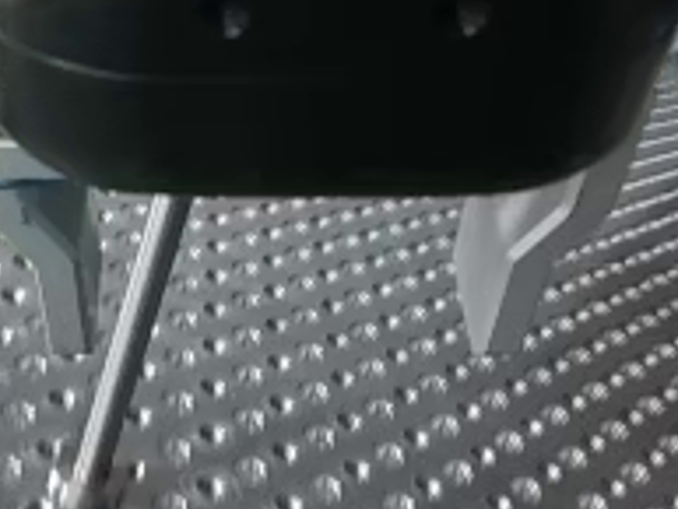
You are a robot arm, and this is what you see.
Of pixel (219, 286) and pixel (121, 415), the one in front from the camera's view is pixel (121, 415).
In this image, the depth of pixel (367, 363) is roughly 33.4 centimetres.
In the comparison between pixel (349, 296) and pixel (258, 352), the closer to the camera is pixel (258, 352).
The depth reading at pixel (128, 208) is 36.2 centimetres.
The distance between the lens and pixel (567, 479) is 31.7 centimetres.
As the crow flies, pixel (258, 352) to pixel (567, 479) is 9.5 centimetres.
